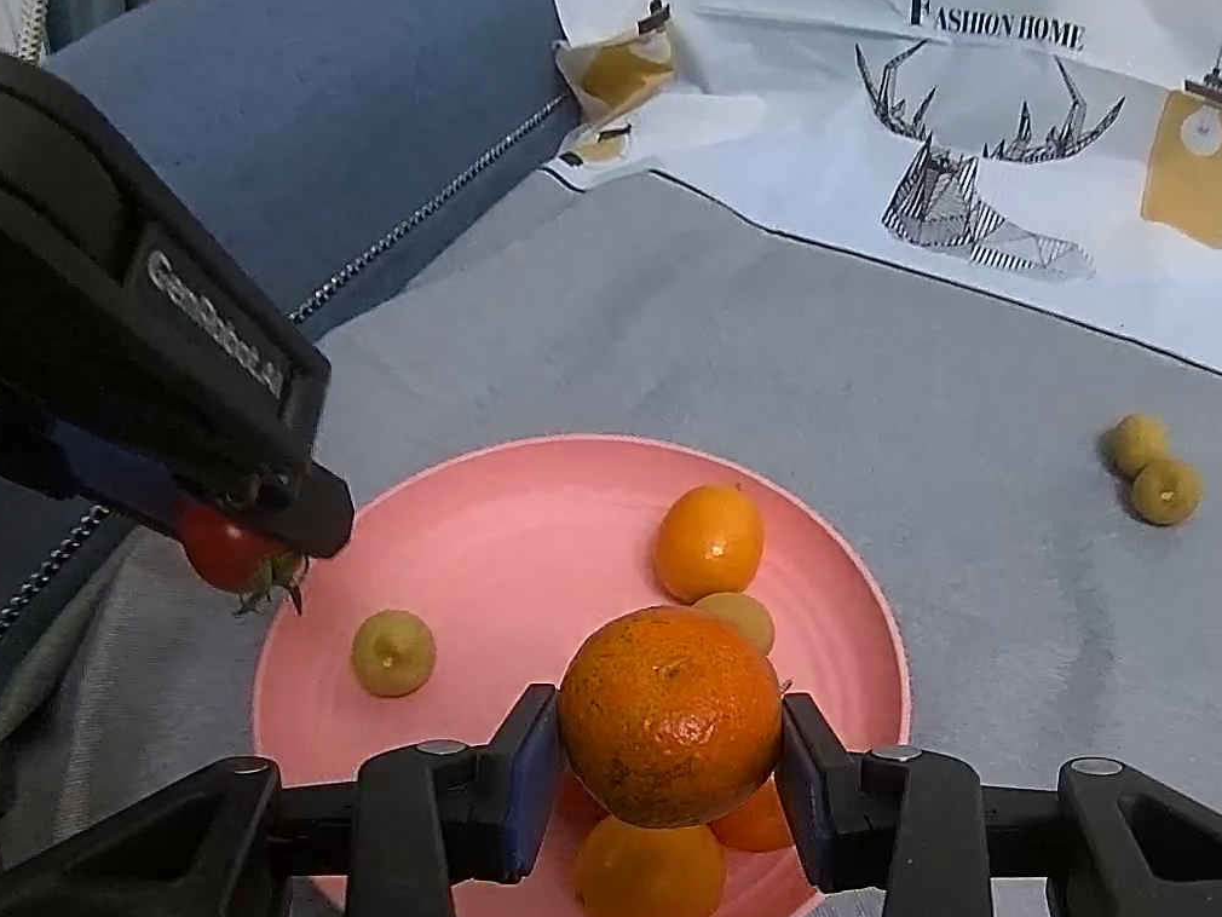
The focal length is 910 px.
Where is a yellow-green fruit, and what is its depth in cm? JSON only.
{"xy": [391, 653], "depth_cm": 26.6}
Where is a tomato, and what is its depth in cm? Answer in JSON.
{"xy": [224, 544], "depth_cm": 17.8}
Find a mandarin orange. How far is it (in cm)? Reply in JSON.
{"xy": [667, 716], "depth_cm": 12.4}
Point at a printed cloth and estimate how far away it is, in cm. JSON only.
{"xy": [1166, 87], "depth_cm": 45.8}
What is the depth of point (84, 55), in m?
0.317
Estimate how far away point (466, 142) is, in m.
0.459
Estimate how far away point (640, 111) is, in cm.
56.5
